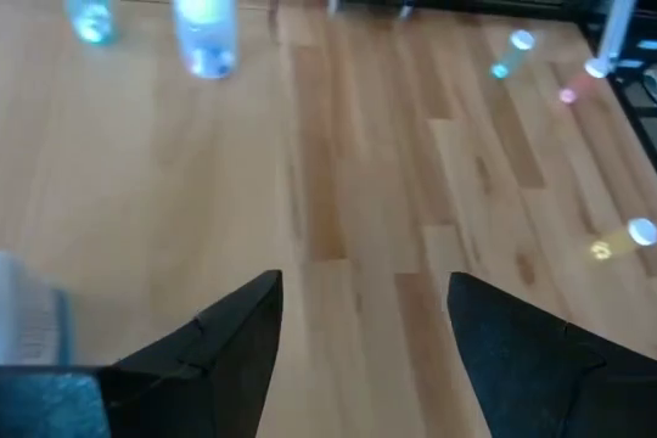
**Question:** If this photo were mirrored horizontally, would the white cap at (644,231) appear to the right or left of the white bottle at (6,310)?
**Answer:** left

**Question:** Suppose scene points in front of the lens get negative z values. Which object's z is the minimum of the two, the white cap at (644,231) or the white bottle at (6,310)?
**Answer:** the white cap

**Question:** With the picture turned half a revolution, where would the white bottle at (6,310) lie relative to the gripper, left or right?
**Answer:** right

**Question:** To tow the white cap at (644,231) toward the nearer side edge of the picture, do you pull it left?
**Answer:** no

